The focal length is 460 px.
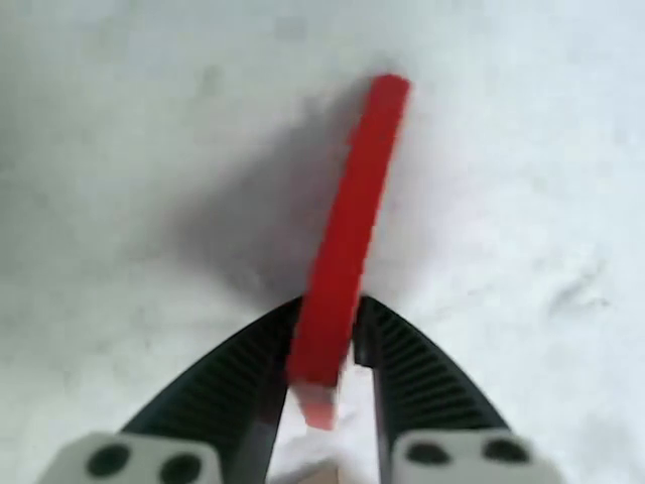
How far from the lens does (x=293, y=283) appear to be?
0.409 ft

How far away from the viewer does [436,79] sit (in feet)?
0.356

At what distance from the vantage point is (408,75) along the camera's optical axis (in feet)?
0.357

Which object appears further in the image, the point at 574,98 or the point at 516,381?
the point at 516,381

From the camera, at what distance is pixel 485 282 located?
5.11 inches

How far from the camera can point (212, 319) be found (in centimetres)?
12.3

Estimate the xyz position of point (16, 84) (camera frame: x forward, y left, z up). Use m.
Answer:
(0.103, 0.068, 0.034)

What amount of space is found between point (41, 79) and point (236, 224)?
0.054 meters

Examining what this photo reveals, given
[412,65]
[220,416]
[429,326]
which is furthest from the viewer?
[429,326]

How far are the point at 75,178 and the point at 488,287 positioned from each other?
4.42 inches

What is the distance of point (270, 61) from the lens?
10.5 centimetres

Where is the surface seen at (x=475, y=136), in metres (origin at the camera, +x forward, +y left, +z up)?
(0.113, -0.039, 0.024)

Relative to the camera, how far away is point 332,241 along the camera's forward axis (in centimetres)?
9.9

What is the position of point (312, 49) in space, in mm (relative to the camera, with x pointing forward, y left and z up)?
(105, 1, 42)

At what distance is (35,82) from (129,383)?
0.261 ft

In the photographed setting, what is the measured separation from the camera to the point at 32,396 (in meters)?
0.127

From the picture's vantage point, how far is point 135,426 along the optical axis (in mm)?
83

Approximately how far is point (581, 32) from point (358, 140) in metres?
0.057

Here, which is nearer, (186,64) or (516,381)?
(186,64)

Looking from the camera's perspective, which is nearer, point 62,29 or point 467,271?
point 62,29

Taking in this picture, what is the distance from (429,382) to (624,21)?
94mm

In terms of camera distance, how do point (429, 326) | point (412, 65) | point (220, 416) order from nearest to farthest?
point (220, 416) < point (412, 65) < point (429, 326)

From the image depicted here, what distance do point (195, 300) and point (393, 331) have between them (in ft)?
0.171
